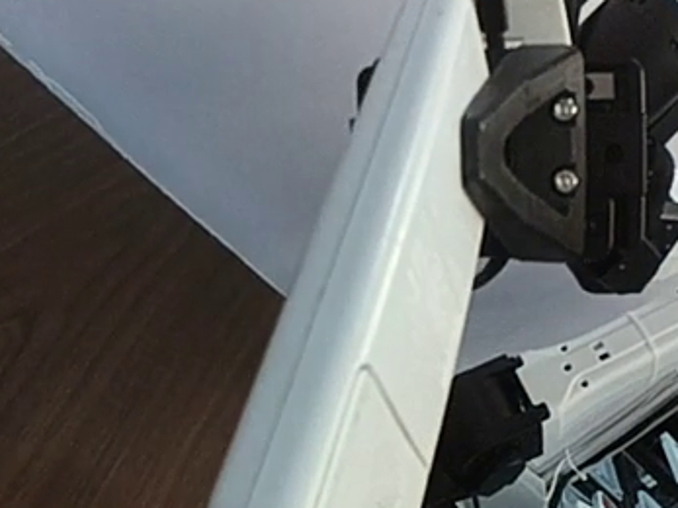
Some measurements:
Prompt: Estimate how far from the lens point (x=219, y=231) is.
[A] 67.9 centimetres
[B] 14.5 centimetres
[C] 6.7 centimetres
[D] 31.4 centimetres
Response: A

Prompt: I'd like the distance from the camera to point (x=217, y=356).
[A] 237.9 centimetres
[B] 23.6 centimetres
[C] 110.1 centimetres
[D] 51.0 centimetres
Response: D

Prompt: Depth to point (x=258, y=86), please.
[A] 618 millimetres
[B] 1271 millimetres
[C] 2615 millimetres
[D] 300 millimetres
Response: A

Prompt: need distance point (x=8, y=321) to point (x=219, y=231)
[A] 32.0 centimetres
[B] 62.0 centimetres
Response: A

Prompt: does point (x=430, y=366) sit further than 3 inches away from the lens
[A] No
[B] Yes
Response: B

